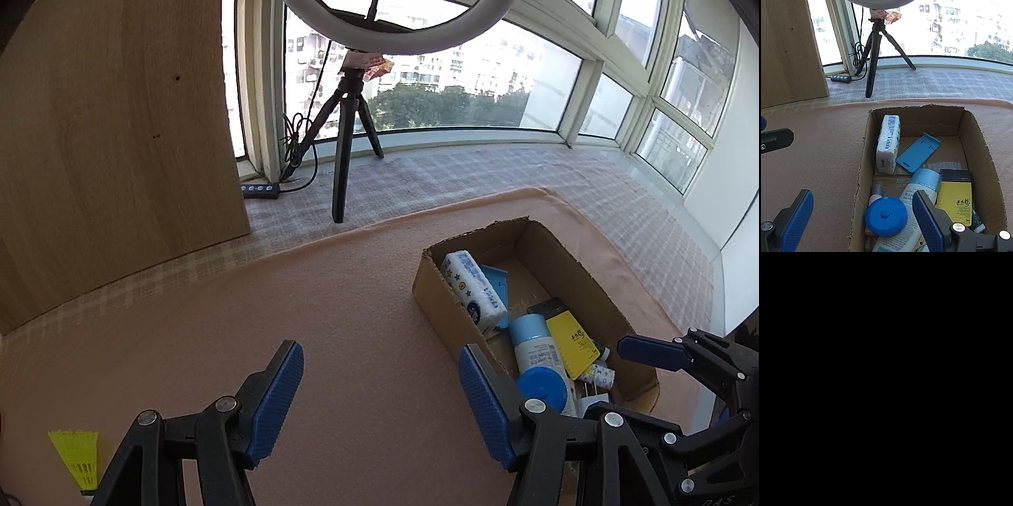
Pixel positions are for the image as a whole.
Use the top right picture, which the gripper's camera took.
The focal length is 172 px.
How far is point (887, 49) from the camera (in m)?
0.490
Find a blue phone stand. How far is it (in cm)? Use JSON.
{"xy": [918, 155], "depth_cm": 26.4}
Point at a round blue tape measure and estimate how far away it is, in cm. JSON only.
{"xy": [886, 214], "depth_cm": 18.4}
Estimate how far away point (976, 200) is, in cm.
19.9
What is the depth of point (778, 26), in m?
0.319
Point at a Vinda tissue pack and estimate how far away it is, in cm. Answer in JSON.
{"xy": [888, 143], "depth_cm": 22.6}
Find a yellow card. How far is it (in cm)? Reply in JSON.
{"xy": [956, 200], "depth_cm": 19.6}
